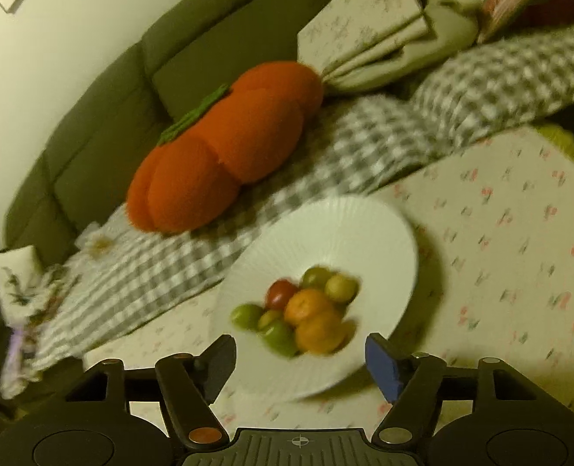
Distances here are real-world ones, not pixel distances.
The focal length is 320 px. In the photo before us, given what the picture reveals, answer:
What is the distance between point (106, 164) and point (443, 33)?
3.209ft

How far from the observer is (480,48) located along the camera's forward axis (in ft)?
1.188

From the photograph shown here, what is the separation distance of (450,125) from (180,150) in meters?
0.343

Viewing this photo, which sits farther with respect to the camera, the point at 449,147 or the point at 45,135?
the point at 45,135

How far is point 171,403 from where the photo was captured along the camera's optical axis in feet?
0.217

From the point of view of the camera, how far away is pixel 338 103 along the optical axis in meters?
0.504

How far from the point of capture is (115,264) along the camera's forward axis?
0.542 m

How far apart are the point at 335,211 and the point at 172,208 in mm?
204

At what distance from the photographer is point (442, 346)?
207mm

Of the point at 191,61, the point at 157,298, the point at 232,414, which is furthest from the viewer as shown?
the point at 191,61

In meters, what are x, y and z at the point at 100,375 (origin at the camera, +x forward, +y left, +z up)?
(0.074, 0.053, -0.038)

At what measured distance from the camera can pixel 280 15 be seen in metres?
0.677

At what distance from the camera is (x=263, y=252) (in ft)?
1.189

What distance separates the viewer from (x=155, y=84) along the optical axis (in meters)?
0.844

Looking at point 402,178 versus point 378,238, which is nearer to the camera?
point 378,238

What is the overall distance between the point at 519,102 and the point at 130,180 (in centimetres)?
99.2

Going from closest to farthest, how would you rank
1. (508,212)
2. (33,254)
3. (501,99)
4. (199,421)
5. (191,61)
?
(199,421) < (508,212) < (501,99) < (191,61) < (33,254)

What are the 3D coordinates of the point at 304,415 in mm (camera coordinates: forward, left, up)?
(232, -13, -146)

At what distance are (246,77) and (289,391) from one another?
0.436 meters

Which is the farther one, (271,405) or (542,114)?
(542,114)

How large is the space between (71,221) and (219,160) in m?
0.994

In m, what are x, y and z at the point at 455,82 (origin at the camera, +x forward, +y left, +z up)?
(0.354, -0.217, 0.204)

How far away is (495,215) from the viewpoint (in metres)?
0.248
